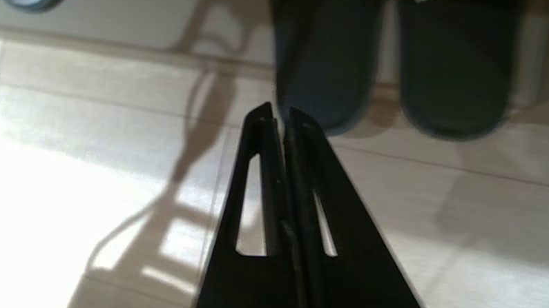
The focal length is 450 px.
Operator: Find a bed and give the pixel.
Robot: no bed visible
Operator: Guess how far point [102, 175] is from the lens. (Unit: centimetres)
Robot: 48.8
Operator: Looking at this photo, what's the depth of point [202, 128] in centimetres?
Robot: 47.3
